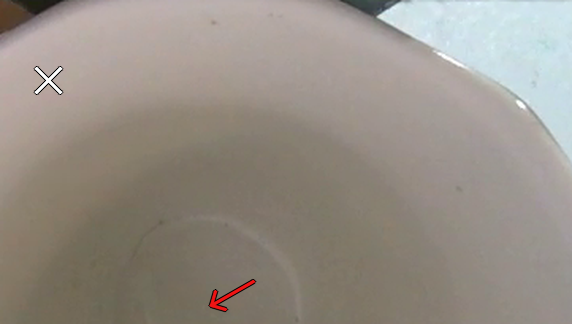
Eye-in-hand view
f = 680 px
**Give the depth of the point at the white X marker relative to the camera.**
approximately 7.0 centimeters

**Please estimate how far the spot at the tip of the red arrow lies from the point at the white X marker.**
approximately 7.2 centimeters

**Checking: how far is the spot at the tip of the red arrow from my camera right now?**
approximately 13.1 centimeters

